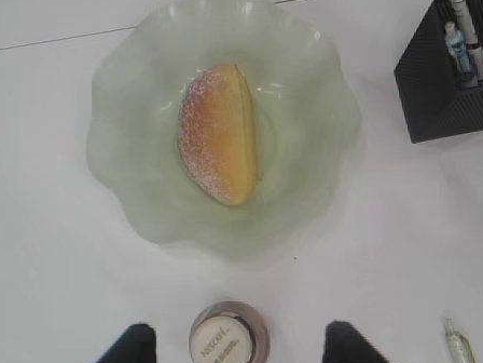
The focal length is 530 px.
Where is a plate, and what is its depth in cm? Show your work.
Location: (305, 104)
Endpoints: (92, 113), (353, 136)
Apparent size = √((353 − 92)² + (136 − 113)²) = 262 px
True size ≈ 21.1 cm
Depth = focal length × true size / apparent size = 530 × 21.1 / 262 = 42.7 cm
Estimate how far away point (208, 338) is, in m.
0.280
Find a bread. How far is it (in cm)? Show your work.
Location: (216, 140)
Endpoints: (210, 68), (221, 202)
Apparent size = √((221 − 210)² + (202 − 68)²) = 134 px
True size ≈ 10.9 cm
Depth = focal length × true size / apparent size = 530 × 10.9 / 134 = 43.1 cm
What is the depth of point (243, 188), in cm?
42.3
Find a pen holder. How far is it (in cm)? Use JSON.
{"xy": [439, 109], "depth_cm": 40.0}
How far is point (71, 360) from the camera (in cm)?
44.7
